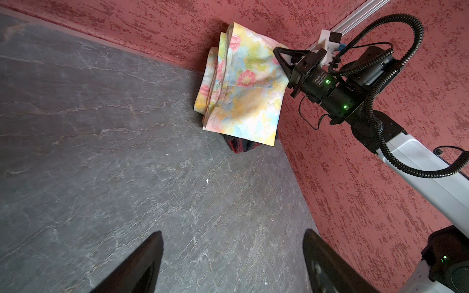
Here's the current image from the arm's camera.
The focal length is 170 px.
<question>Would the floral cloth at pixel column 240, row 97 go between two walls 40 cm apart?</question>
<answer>yes</answer>
